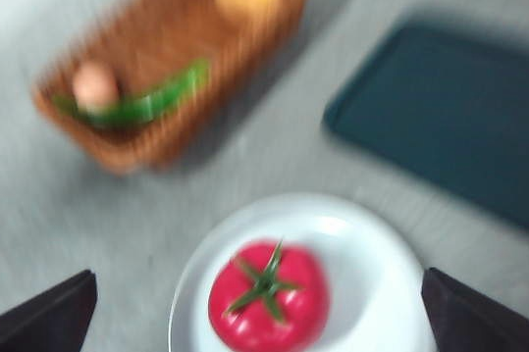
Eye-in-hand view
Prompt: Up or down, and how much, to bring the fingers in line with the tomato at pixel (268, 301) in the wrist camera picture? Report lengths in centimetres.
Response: Down 9.5 centimeters

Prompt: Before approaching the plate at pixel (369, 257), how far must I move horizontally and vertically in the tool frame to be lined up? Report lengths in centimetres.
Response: Right 7.9 centimeters, then down 9.8 centimeters

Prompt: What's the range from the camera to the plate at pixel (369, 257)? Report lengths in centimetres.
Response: Roughly 32.1 centimeters

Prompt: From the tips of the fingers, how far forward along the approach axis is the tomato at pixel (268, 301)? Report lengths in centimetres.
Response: Roughly 11.8 centimeters

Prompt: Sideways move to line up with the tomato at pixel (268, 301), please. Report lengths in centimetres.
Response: Right 0.5 centimeters

